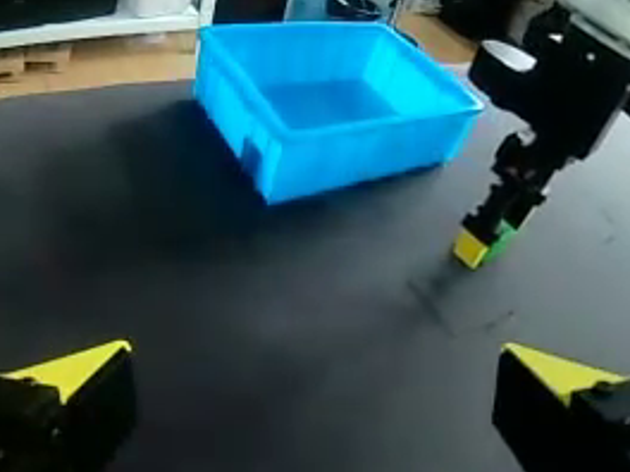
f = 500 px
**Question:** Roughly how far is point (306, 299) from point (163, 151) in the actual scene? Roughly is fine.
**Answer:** approx. 175 millimetres

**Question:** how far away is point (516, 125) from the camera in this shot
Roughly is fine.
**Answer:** approx. 600 millimetres

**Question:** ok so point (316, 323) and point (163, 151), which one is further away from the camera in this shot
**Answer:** point (163, 151)

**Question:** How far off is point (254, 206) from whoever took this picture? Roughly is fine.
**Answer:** approx. 384 millimetres

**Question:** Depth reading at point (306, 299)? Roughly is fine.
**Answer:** approx. 337 millimetres

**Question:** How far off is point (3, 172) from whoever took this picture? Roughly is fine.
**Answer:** approx. 334 millimetres

